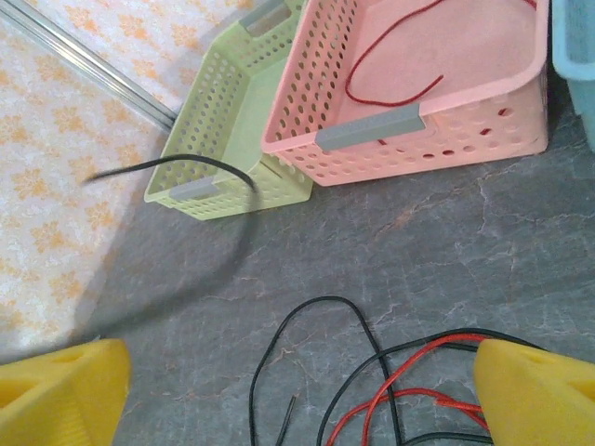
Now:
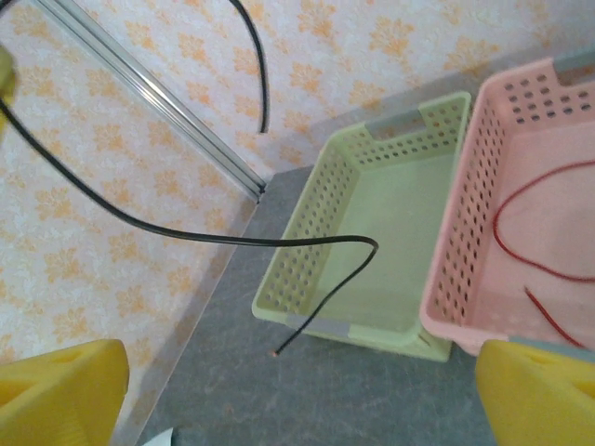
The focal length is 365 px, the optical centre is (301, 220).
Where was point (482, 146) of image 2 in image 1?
[327, 11]
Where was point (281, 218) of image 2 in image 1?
hidden
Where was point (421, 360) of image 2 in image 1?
[291, 207]
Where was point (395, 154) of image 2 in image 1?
[275, 50]
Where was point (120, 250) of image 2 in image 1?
[27, 187]
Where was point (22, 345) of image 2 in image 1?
out of view
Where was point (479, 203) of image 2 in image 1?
[327, 61]
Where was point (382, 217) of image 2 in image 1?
[266, 107]
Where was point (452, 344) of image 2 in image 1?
[313, 186]
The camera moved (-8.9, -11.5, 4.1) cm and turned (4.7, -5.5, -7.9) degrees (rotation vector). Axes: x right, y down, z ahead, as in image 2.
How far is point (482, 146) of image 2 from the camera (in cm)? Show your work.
In image 1: (327, 11)
Lens distortion: small
Without the rotation = (327, 11) rotated by (-4.7, 5.5, 7.9) degrees = (387, 54)
Parallax in x = 387 - 482 = -95 px
Pixels from centre = 387 - 301 = 86 px
Depth = (focal length × move right - pixels from centre × move ahead) / parallax = (365 × (-8.9) - 86 × 4.1) / (-95) = (-3248.5 - 352.6) / (-95) = -3601.1 / (-95) = 37.9 cm
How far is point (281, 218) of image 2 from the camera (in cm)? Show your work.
In image 1: hidden, so can't triangulate
Depth ≈ 65.3 cm
